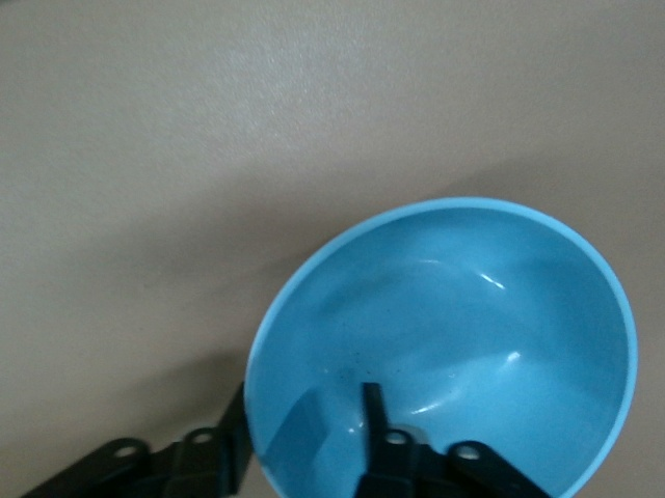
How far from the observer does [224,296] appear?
0.575 feet

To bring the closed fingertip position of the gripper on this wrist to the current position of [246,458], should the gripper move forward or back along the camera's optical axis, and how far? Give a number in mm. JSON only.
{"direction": "back", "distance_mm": 22}

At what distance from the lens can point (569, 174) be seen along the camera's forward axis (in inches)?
6.91

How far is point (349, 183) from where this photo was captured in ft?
0.55

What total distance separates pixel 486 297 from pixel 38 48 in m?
0.20

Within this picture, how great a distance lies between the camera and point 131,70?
152mm

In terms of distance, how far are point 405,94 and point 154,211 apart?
4.45 inches

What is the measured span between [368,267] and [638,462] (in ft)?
0.63

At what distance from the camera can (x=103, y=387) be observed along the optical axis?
181 millimetres

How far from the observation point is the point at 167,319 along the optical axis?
6.91 inches

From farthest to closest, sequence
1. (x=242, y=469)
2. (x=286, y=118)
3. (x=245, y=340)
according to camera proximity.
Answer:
1. (x=245, y=340)
2. (x=286, y=118)
3. (x=242, y=469)

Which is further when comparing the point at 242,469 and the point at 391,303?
the point at 391,303

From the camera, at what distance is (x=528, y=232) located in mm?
133

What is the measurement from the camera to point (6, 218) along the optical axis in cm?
16.0

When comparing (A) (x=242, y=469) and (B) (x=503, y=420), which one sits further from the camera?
(B) (x=503, y=420)

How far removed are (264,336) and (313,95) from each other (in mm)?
96

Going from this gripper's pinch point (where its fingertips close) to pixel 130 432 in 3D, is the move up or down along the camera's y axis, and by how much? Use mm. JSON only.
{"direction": "down", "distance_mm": 22}

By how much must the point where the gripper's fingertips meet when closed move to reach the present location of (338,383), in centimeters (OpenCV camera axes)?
(1.1, -0.7, 0.7)

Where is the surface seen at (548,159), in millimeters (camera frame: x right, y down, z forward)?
(92, -41, 173)

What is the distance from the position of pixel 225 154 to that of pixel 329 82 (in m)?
0.05

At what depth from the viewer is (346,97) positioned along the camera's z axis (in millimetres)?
160

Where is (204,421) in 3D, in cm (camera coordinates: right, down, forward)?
(-6.2, 7.9, 18.9)

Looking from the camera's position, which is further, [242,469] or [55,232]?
[55,232]

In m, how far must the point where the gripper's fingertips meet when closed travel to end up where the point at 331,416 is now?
0.01

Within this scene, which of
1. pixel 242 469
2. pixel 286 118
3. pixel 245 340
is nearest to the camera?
pixel 242 469

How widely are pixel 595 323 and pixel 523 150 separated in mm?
76

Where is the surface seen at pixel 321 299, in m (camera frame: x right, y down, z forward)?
(-0.006, 0.018, 0.161)
